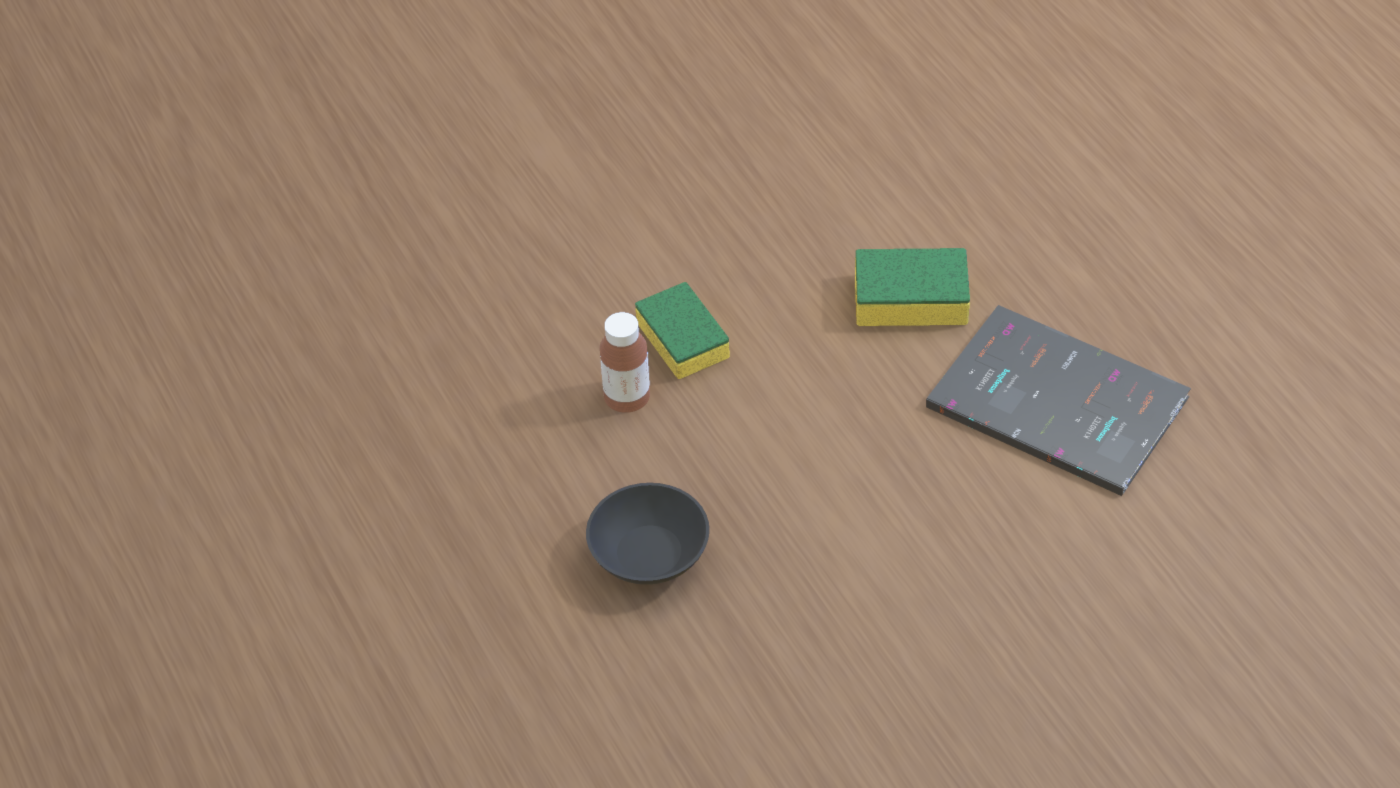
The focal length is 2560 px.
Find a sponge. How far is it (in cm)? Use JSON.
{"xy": [682, 330], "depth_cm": 240.4}
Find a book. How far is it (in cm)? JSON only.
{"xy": [1059, 399], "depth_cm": 235.6}
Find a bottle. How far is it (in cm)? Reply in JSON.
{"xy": [624, 364], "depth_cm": 232.7}
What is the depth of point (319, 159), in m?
2.612
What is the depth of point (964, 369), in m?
2.384
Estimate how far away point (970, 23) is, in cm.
271.8
